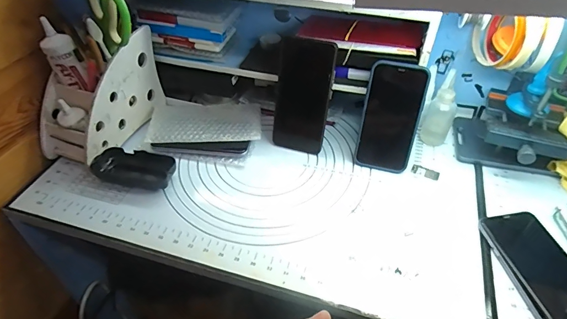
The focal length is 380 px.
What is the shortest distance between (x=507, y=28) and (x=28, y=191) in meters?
0.66

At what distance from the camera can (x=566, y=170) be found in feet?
1.67

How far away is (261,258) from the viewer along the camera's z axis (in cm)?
44.0

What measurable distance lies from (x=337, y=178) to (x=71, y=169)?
378mm

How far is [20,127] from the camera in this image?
487 millimetres

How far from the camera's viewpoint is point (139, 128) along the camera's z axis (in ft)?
1.95

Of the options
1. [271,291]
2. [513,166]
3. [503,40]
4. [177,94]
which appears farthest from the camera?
[177,94]

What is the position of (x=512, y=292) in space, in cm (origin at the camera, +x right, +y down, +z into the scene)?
(25.0, 14.5, 41.1)

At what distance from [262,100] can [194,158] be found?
0.519 ft

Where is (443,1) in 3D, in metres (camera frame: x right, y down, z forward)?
(0.141, -0.138, 0.330)

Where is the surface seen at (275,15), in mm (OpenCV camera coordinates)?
(-13, -229, 598)

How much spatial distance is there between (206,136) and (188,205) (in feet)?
0.37

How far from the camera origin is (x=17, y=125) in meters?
0.48

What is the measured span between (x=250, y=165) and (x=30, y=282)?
36.9 cm

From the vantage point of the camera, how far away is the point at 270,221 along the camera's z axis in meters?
0.48

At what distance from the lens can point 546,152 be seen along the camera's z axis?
0.49m

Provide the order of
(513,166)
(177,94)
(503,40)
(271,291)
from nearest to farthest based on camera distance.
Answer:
1. (271,291)
2. (503,40)
3. (513,166)
4. (177,94)

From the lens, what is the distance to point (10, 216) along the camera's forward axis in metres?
0.48

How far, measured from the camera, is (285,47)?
512 millimetres

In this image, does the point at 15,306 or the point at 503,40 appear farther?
the point at 15,306

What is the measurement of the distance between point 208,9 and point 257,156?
0.744 ft

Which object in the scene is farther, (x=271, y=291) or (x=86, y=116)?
(x=86, y=116)

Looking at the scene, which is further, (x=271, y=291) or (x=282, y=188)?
(x=282, y=188)
